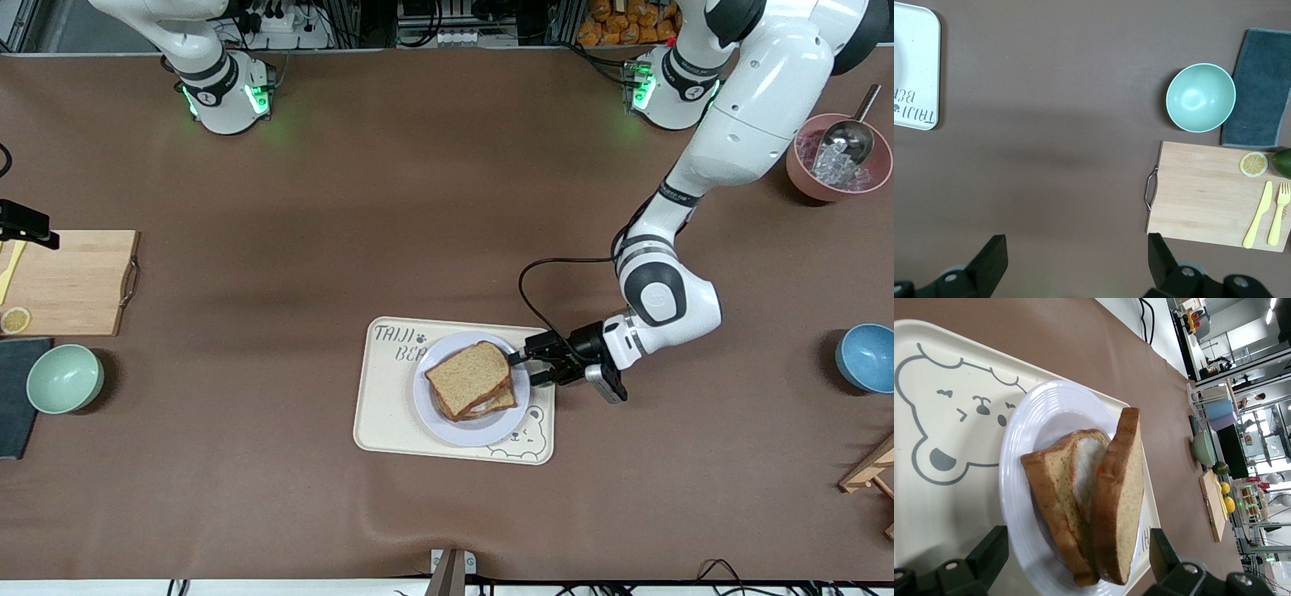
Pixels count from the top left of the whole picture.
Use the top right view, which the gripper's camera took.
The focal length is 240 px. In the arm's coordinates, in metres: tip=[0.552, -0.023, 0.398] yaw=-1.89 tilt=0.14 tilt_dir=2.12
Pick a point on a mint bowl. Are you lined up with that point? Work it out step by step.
Mint bowl: pixel (1201, 98)
Where the gripper would land: (1103, 137)
Gap right in the image ≈ 0.206 m
Gap up in the image ≈ 0.086 m
Image right, in the arm's axes = (cos(yaw), sin(yaw)) = (cos(-1.89), sin(-1.89)) = (-0.314, -0.949)
Image up, in the arm's axes = (-sin(yaw), cos(yaw)) = (0.949, -0.314)
Move = gap right · image right + gap up · image up = 0.206 · (-0.314, -0.949) + 0.086 · (0.949, -0.314) = (0.017, -0.222) m
New position = tip + move = (0.552, -0.023) + (0.017, -0.222) = (0.569, -0.245) m
Length of the move = √(0.017² + (-0.222)²) = 0.223 m
Lined up (within 0.02 m)? 0.223 ≥ 0.02, so no
